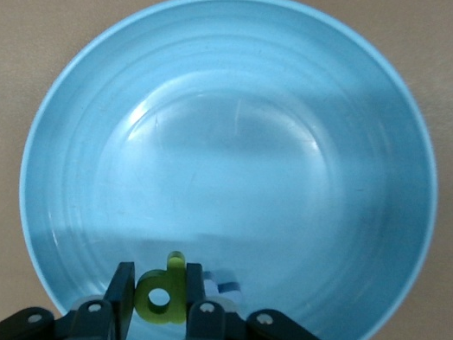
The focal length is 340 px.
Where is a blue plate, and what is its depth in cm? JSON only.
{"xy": [73, 112], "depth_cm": 16.7}
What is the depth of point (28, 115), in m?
0.18
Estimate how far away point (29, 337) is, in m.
0.10
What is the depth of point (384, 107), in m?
0.15
